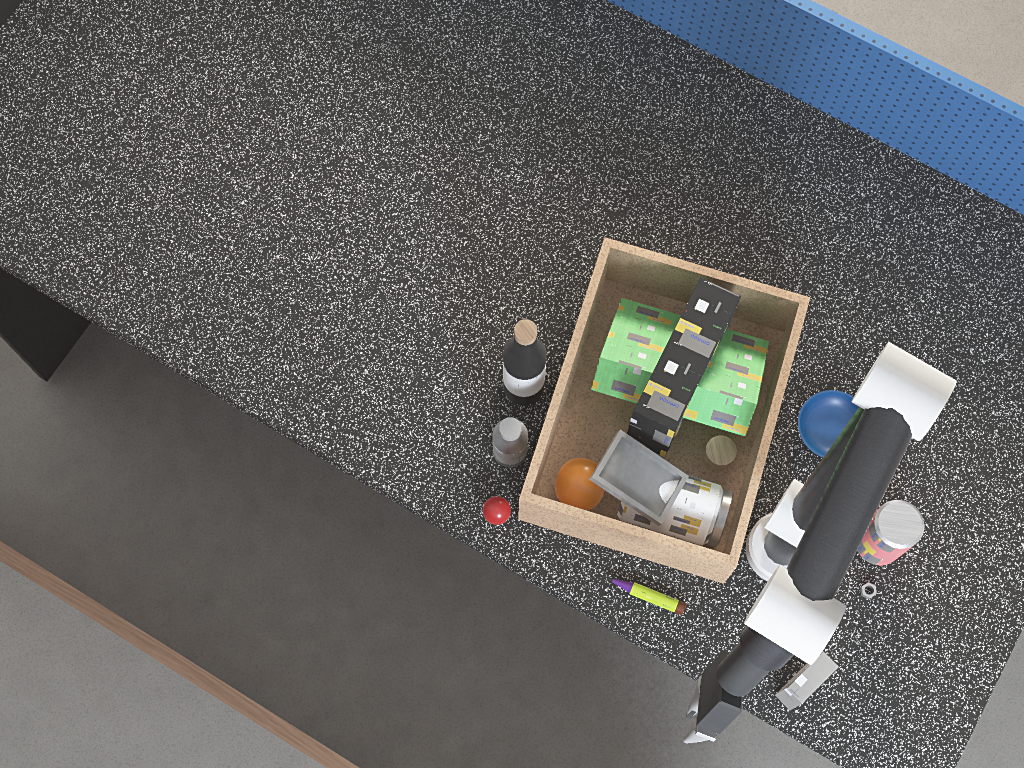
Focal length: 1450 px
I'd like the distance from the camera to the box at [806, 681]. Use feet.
6.2 ft.
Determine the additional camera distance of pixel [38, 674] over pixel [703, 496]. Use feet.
3.0 ft.
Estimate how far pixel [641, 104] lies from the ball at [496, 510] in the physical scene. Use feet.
2.3 ft.
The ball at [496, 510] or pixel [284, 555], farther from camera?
Pixel [284, 555].
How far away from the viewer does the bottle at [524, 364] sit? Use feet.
6.4 ft.
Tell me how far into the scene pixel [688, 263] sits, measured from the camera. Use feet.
6.7 ft.
